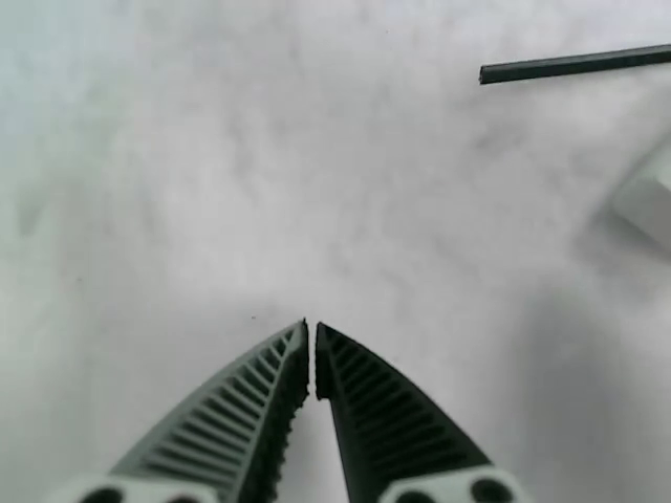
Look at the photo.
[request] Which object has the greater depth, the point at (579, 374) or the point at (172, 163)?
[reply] As for the point at (579, 374) and the point at (172, 163), the farther away is the point at (172, 163).
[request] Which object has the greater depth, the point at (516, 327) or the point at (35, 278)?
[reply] As for the point at (516, 327) and the point at (35, 278), the farther away is the point at (35, 278).
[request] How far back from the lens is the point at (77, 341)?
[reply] From the viewpoint of this photo, the point at (77, 341) is 15.5 centimetres away.
